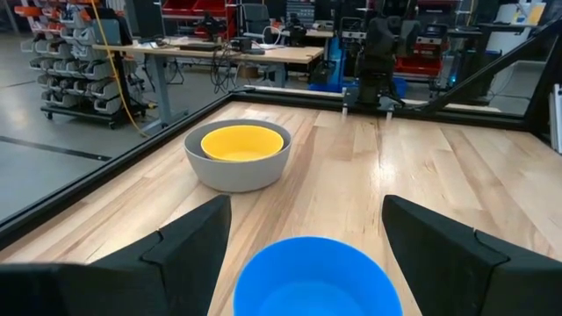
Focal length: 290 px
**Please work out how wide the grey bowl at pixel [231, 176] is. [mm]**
Around 136 mm

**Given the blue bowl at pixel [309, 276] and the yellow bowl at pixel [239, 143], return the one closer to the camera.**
The blue bowl

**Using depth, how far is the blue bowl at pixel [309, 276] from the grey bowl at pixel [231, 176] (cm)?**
Around 16.5 cm

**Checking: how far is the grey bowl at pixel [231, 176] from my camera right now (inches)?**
Around 14.6 in

